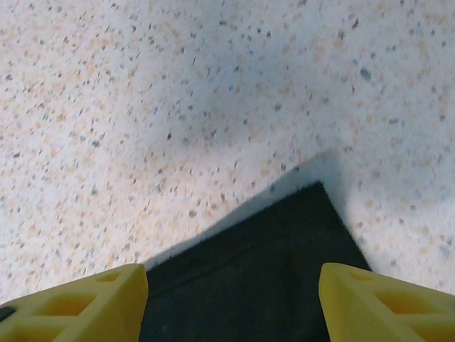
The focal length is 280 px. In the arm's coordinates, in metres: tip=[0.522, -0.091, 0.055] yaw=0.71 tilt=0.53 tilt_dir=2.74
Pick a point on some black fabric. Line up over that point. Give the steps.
Black fabric: pixel (244, 285)
Going straight down, the gripper lands at: (252, 249)
Gap right in the image ≈ -0.004 m
Gap up in the image ≈ -0.017 m
Image right, in the arm's axes = (cos(yaw), sin(yaw)) = (cos(0.71), sin(0.71)) = (0.758, 0.652)
Image up, in the arm's axes = (-sin(yaw), cos(yaw)) = (-0.652, 0.758)
Move = gap right * image right + gap up * image up = -0.004 * (0.758, 0.652) + (-0.017) * (-0.652, 0.758) = (0.008, -0.015) m
Target = tip + move = (0.522, -0.091) + (0.008, -0.015) = (0.530, -0.106) m
Length of the move = sqrt(0.008^2 + (-0.015)^2) = 0.017 m
Lined up already (within 0.02 m)? 0.017 < 0.02, so yes
